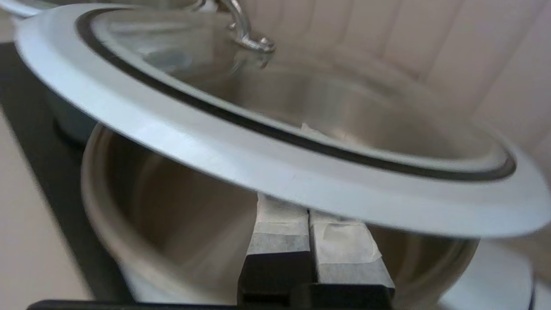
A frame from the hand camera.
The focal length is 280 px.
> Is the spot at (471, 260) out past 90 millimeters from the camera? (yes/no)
Yes.
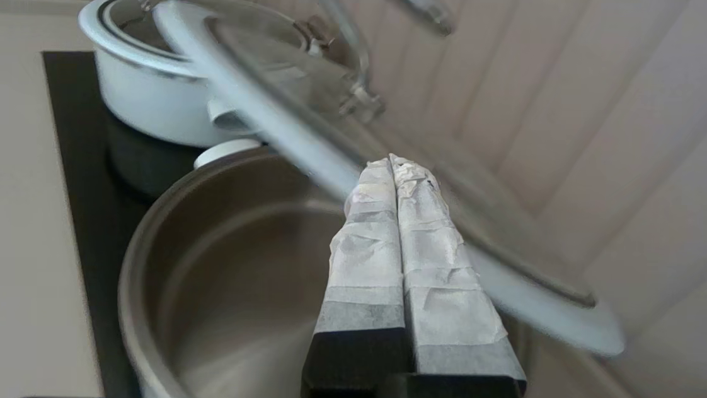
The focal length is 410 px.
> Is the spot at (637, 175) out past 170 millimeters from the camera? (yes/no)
Yes.
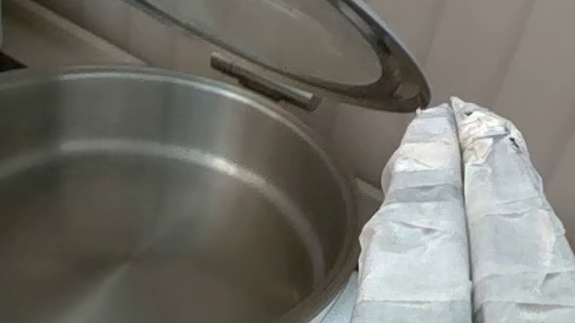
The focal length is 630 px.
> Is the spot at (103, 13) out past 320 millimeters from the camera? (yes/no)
Yes.
